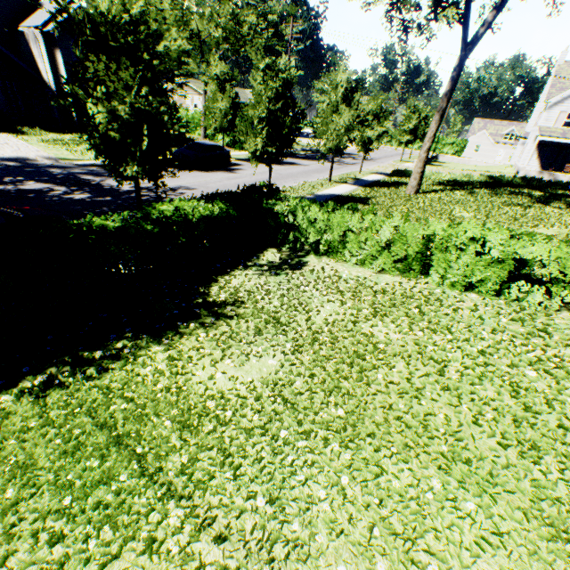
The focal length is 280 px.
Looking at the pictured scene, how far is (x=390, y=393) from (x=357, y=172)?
2682cm

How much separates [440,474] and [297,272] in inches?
223

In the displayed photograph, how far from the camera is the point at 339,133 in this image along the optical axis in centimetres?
1902

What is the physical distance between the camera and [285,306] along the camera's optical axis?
6.39 metres

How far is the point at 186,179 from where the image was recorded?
59.3 feet

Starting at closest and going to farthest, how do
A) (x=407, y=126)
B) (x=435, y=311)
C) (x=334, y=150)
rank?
(x=435, y=311), (x=334, y=150), (x=407, y=126)

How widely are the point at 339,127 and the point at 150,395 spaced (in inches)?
772

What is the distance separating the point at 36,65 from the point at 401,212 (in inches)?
1286

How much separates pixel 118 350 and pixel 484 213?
16.3 m

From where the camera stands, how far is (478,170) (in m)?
37.3

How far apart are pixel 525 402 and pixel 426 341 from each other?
1621mm

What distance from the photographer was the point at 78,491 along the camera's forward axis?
3.00 meters

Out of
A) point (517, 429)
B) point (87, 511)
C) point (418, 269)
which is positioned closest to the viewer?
point (87, 511)

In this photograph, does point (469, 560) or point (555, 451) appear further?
point (555, 451)

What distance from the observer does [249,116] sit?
12984 millimetres

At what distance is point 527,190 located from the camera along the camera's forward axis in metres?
20.3

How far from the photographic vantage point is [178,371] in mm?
4551

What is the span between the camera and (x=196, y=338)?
5.29 meters

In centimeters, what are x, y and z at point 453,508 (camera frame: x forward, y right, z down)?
(288, 170, 226)

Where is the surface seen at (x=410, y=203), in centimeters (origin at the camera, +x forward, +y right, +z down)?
(1644, 722, -470)

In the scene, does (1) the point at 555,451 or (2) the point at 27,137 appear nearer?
(1) the point at 555,451

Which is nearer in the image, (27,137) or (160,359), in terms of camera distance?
(160,359)

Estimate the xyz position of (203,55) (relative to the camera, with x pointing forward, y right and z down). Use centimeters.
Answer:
(2662, -761, -2142)
